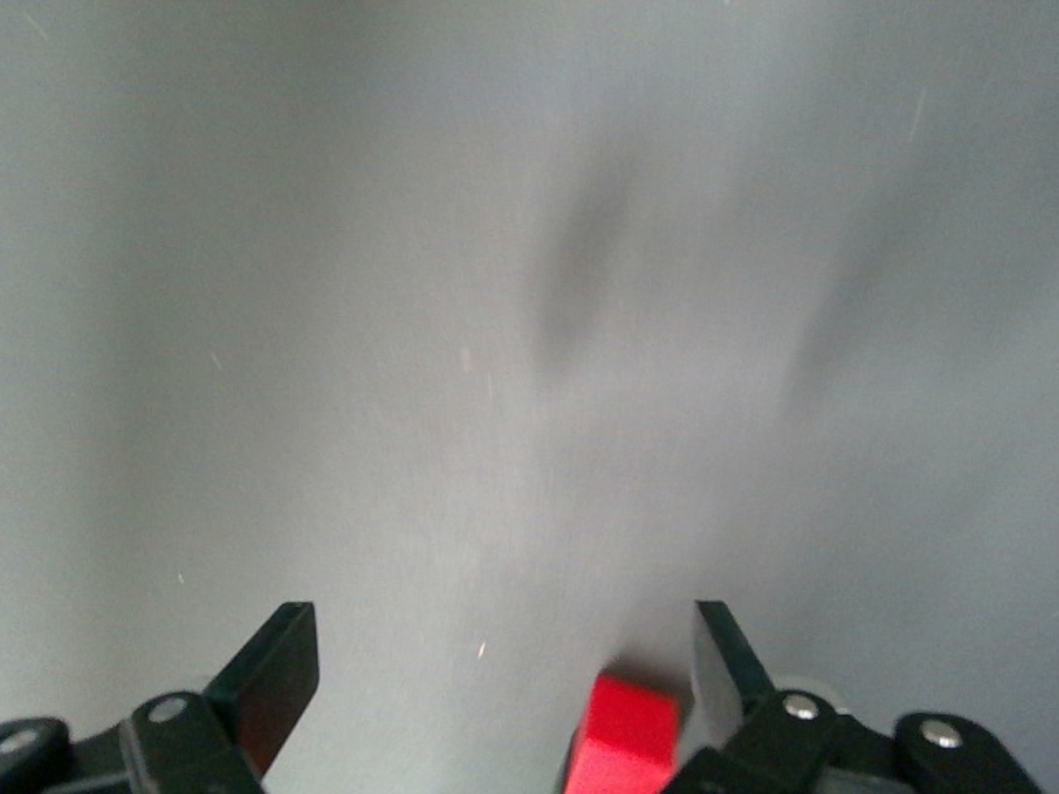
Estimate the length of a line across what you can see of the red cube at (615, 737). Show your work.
Physical size ≈ 3.7 cm
Edge pixels: (578, 728), (675, 752)
Size in pixels = √((675 − 578)² + (752 − 728)²) = 100 px
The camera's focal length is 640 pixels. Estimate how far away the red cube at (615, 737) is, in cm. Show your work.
Distance = focal length × physical size ÷ size in pixels = 640 × 3.7 ÷ 100 = 23.7 cm
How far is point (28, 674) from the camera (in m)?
0.338
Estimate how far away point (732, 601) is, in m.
0.248
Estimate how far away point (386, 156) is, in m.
0.226
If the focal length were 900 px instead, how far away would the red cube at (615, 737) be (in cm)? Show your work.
Distance = focal length × physical size ÷ size in pixels = 900 × 3.7 ÷ 100 = 33.3 cm
